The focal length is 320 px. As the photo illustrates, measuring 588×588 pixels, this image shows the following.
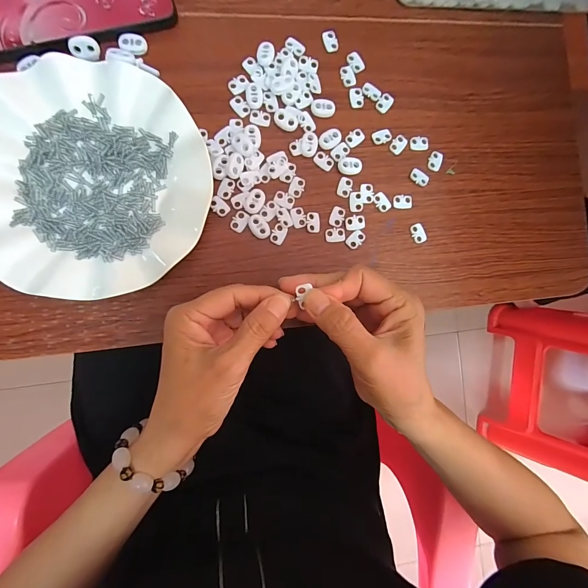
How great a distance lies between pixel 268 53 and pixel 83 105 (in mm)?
164

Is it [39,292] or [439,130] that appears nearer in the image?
[39,292]

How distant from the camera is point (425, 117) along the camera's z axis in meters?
0.315

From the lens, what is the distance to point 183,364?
0.200 m

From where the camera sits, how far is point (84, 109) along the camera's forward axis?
261 millimetres

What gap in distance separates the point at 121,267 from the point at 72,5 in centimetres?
22.1

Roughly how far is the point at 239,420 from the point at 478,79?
0.431 m

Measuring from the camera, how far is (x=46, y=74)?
24.7cm

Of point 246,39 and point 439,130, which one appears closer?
point 246,39

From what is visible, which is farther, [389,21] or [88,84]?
[389,21]

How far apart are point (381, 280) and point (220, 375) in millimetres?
125

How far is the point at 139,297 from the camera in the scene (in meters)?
0.271

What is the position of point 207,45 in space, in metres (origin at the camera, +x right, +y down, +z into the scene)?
(-0.078, -0.226, 0.286)

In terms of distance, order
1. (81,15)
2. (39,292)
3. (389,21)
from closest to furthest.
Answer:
(39,292)
(81,15)
(389,21)

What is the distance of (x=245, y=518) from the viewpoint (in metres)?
0.274

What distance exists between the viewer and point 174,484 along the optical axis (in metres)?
0.215

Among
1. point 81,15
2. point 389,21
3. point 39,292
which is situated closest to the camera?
point 39,292

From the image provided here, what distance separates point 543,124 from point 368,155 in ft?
0.653

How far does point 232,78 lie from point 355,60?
0.120 meters

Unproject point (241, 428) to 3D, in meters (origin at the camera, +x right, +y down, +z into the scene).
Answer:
(-0.054, 0.138, 0.325)

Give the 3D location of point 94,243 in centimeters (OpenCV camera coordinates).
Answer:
(-16.3, -4.2, 25.8)

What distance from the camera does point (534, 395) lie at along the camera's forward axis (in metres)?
0.738

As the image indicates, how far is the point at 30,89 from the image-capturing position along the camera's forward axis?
9.70 inches
